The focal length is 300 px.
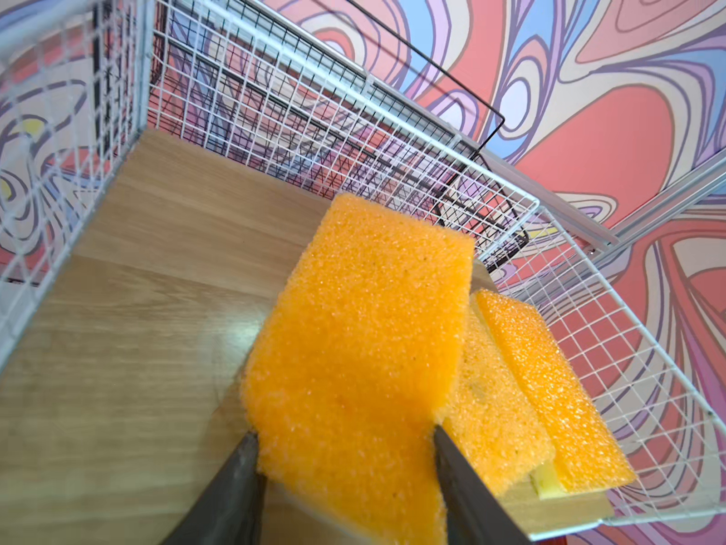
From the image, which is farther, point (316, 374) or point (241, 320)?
point (241, 320)

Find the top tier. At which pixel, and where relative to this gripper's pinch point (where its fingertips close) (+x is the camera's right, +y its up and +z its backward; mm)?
(132, 291), offset (-81, 43, -16)

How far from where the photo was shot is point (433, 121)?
373 millimetres

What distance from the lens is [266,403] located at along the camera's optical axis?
8.3cm

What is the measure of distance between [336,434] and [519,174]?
1.622 ft

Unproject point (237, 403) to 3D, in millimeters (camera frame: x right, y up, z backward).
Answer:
(-46, -44, -109)

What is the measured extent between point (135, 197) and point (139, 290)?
5.0 cm

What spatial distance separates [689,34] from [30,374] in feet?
2.18

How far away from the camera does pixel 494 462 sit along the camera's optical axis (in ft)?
0.44

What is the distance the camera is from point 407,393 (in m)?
0.09

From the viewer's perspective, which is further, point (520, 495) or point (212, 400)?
point (520, 495)

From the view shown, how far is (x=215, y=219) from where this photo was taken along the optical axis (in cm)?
15.4

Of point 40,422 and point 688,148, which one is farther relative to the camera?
point 688,148

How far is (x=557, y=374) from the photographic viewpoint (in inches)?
8.22

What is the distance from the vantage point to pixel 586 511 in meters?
0.18

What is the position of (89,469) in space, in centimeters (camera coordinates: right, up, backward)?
(-7.4, -5.0, -7.9)

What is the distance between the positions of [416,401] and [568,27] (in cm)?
47.2

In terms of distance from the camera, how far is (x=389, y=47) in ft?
1.15
